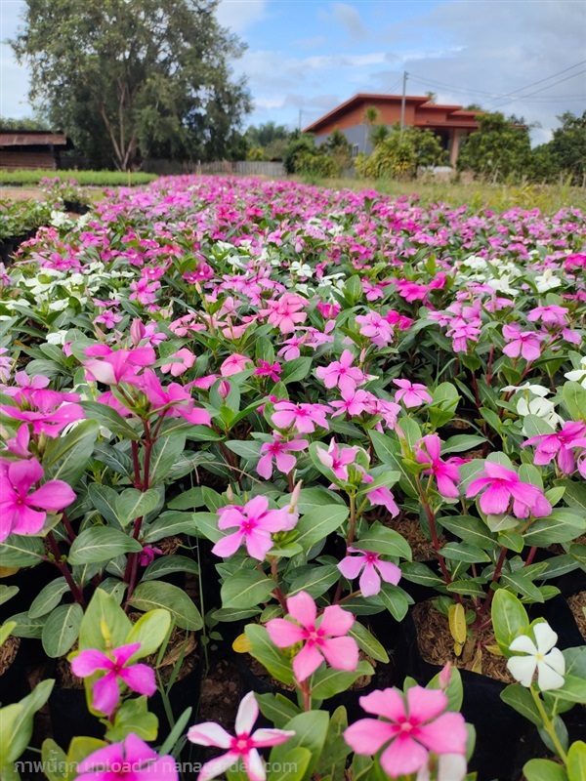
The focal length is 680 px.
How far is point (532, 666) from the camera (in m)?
0.36
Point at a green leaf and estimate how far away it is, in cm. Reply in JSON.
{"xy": [167, 602], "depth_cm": 47.2}
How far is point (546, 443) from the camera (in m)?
0.47
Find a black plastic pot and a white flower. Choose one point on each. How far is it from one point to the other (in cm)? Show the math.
Black plastic pot: at (91, 726), depth ≈ 48.6 cm
White flower: at (538, 659), depth ≈ 36.4 cm
Gap in the image plane ≈ 29.0 cm
Depth gap = 48.6 − 36.4 = 12.2 cm
Total distance = √(gap in the image plane² + depth gap²) = √(29.0² + 12.2²) = 31.5 cm
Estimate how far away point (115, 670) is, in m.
0.33
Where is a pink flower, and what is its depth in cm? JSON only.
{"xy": [315, 636], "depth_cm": 34.4}
